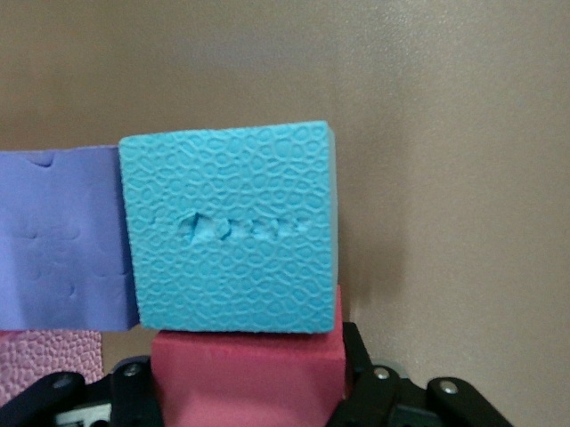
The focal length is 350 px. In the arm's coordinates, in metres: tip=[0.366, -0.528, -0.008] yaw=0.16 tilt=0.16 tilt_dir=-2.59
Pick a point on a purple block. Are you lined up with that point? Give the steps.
Purple block: at (57, 237)
Going straight down, the gripper lands at: (266, 347)
Offset right in the image ≈ -0.053 m
Offset up in the image ≈ 0.065 m
Image right, in the arm's axes = (cos(yaw), sin(yaw)) = (cos(0.16), sin(0.16)) = (0.987, 0.159)
Image up, in the arm's axes = (-sin(yaw), cos(yaw)) = (-0.159, 0.987)
Move = offset right × image right + offset up × image up = -0.053 × (0.987, 0.159) + 0.065 × (-0.159, 0.987) = (-0.063, 0.056) m
Target = tip + move = (0.366, -0.528) + (-0.063, 0.056) = (0.303, -0.472) m
Distance to move = √((-0.063)² + 0.056²) = 0.084 m
Lined up (within 0.02 m)? 0.084 ≥ 0.02, so no
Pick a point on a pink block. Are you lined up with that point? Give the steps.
Pink block: at (49, 351)
Going straight down, the gripper lands at: (266, 347)
Offset right in the image ≈ -0.089 m
Offset up in the image ≈ 0.008 m
Image right, in the arm's axes = (cos(yaw), sin(yaw)) = (cos(0.16), sin(0.16)) = (0.987, 0.159)
Image up, in the arm's axes = (-sin(yaw), cos(yaw)) = (-0.159, 0.987)
Move = offset right × image right + offset up × image up = -0.089 × (0.987, 0.159) + 0.008 × (-0.159, 0.987) = (-0.089, -0.006) m
Target = tip + move = (0.366, -0.528) + (-0.089, -0.006) = (0.277, -0.534) m
Distance to move = √((-0.089)² + (-0.006)²) = 0.089 m
Lined up (within 0.02 m)? 0.089 ≥ 0.02, so no
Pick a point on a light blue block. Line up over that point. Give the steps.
Light blue block: at (230, 237)
Going straight down, the gripper lands at: (266, 347)
Offset right in the image ≈ 0.005 m, ignoring height (the point only appears left of the landing spot because of the viewpoint)
Offset up in the image ≈ 0.066 m
Image right, in the arm's axes = (cos(yaw), sin(yaw)) = (cos(0.16), sin(0.16)) = (0.987, 0.159)
Image up, in the arm's axes = (-sin(yaw), cos(yaw)) = (-0.159, 0.987)
Move = offset right × image right + offset up × image up = 0.005 × (0.987, 0.159) + 0.066 × (-0.159, 0.987) = (-0.006, 0.066) m
Target = tip + move = (0.366, -0.528) + (-0.006, 0.066) = (0.360, -0.462) m
Distance to move = √((-0.006)² + 0.066²) = 0.066 m
Already lined up (within 0.02 m)? 0.066 ≥ 0.02, so no
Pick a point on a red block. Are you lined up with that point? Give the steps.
Red block: at (250, 374)
Going straight down, the gripper lands at: (266, 347)
Offset right in the image ≈ 0.008 m, ignoring height (the point only appears left of the landing spot because of the viewpoint)
Offset up in the image ≈ 0.024 m, ignoring height (the point only appears below the landing spot because of the viewpoint)
Image right, in the arm's axes = (cos(yaw), sin(yaw)) = (cos(0.16), sin(0.16)) = (0.987, 0.159)
Image up, in the arm's axes = (-sin(yaw), cos(yaw)) = (-0.159, 0.987)
Move = offset right × image right + offset up × image up = 0.008 × (0.987, 0.159) + 0.024 × (-0.159, 0.987) = (0.004, 0.025) m
Target = tip + move = (0.366, -0.528) + (0.004, 0.025) = (0.370, -0.503) m
Distance to move = √(0.004² + 0.025²) = 0.025 m
Lined up (within 0.02 m)? 0.025 ≥ 0.02, so no
